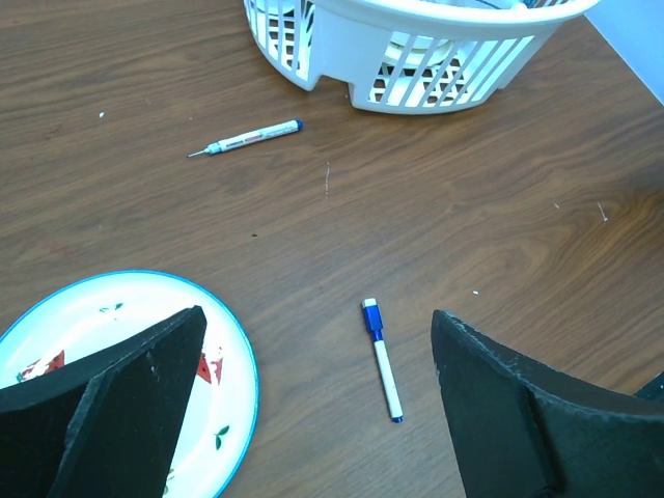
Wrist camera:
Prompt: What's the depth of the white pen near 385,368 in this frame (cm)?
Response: approx. 36.2 centimetres

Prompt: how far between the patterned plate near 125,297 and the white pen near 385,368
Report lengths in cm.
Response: approx. 23.3 centimetres

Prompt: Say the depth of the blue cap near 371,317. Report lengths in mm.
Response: approx. 373 millimetres

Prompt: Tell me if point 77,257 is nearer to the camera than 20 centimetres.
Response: nope

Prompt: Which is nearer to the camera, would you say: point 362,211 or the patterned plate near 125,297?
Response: the patterned plate near 125,297

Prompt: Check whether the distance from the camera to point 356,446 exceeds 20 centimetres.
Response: yep

